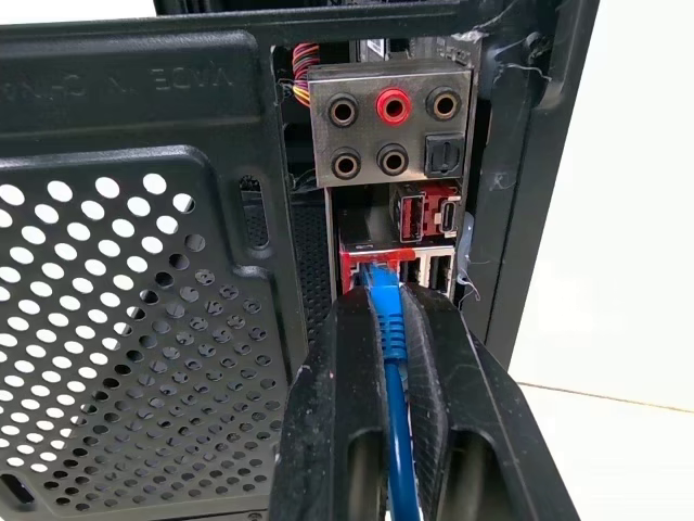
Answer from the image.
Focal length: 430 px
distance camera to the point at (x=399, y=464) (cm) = 7.1
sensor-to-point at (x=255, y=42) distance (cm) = 9.0
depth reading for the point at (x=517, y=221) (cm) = 11.8
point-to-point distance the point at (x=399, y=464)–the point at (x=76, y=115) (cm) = 9.7
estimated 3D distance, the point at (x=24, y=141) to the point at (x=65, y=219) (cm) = 2.0
